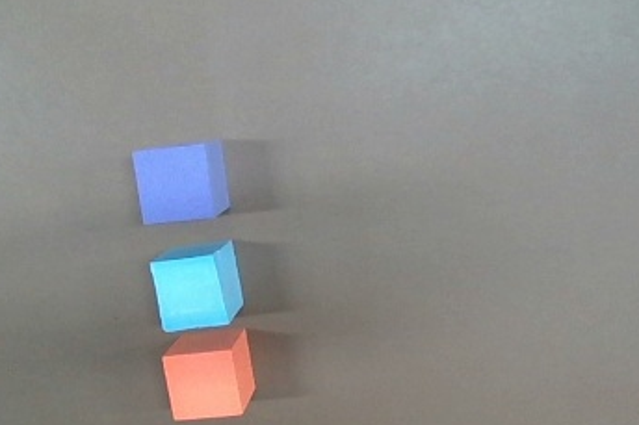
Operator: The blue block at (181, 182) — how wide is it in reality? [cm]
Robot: 7 centimeters
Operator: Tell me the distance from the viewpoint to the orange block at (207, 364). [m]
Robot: 0.61 meters
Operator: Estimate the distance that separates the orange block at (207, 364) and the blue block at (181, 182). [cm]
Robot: 16 centimeters
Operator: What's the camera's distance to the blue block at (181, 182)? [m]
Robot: 0.57 meters
